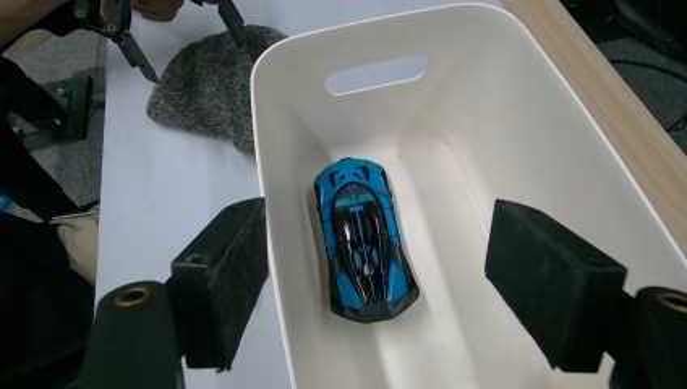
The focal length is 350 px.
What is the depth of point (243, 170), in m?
0.361
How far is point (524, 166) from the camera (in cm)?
26.6
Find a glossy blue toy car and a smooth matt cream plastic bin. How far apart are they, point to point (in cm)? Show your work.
Glossy blue toy car: pixel (365, 239), depth: about 28.7 cm
Smooth matt cream plastic bin: pixel (517, 106), depth: about 25.5 cm
Offset across the image: about 14.8 cm
Depth offset = 28.7 - 25.5 = 3.2 cm
Straight-line distance = sqrt(offset across the image^2 + depth offset^2) = sqrt(14.8^2 + 3.2^2) = 15.1 cm
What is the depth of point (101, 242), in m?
0.334
